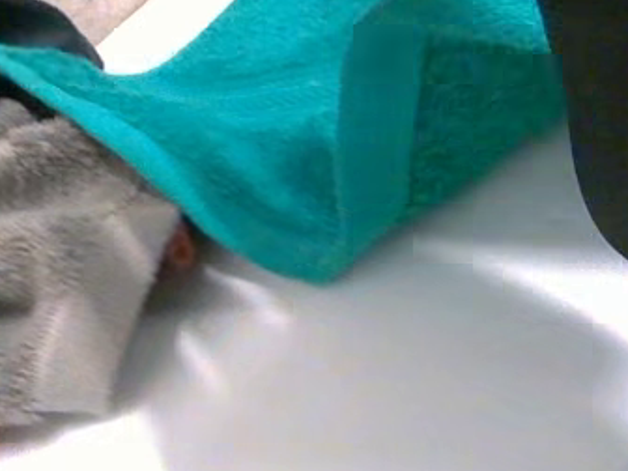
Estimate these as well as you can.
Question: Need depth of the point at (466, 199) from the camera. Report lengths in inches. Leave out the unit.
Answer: 7.2

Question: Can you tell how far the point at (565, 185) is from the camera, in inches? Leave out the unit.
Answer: 6.8

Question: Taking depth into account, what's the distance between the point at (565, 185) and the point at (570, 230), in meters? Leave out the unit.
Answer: 0.013

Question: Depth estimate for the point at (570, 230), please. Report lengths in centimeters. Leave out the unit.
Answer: 16.4

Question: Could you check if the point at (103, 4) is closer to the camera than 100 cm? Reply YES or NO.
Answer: YES

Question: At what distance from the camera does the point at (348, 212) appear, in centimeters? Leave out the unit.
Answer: 17.0

